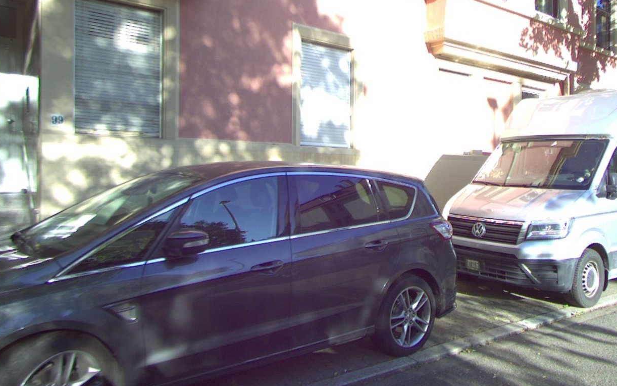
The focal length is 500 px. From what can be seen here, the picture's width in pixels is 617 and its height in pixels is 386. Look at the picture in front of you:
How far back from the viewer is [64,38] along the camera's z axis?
633cm

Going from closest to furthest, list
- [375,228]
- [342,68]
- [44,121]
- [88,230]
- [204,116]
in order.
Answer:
1. [88,230]
2. [375,228]
3. [44,121]
4. [204,116]
5. [342,68]

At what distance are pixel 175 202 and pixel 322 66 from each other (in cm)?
595

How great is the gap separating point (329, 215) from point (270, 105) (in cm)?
443

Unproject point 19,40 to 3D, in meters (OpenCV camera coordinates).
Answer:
(-4.43, -2.26, 7.79)

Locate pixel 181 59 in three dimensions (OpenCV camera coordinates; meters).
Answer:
(-1.81, -1.83, 7.12)

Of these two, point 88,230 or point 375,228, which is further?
point 375,228

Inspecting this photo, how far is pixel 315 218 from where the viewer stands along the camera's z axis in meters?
3.83

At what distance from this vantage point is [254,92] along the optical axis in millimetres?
7814

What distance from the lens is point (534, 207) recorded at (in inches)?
232

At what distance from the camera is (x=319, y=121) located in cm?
870

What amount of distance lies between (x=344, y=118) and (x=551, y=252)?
438 cm

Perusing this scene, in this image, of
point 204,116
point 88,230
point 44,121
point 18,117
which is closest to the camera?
point 88,230

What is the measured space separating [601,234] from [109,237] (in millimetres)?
5619

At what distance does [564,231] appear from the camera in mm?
5700

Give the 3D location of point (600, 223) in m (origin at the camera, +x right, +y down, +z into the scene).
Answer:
(3.58, 0.36, 6.04)

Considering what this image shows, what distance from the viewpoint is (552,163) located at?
7862 millimetres

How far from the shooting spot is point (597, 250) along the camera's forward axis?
6.04 metres

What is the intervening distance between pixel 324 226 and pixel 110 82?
166 inches

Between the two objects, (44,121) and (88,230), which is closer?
(88,230)

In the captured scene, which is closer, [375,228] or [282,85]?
[375,228]

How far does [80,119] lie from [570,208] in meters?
6.17

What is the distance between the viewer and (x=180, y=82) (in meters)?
7.15
